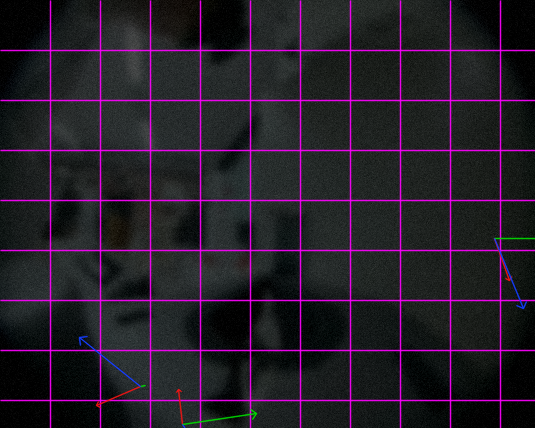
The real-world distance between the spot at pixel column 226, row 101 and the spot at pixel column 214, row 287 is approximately 2.8 m.
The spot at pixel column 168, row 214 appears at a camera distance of 3.4 m.
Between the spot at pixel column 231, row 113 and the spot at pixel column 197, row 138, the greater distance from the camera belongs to the spot at pixel column 197, row 138.
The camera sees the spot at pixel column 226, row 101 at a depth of 1.8 m.
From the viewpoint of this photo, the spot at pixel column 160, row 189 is 3.3 m away.
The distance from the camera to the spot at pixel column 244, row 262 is 0.9 m.
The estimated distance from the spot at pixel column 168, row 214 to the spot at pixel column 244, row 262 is 3.9 m.
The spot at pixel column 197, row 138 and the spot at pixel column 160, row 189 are 2.0 m apart.
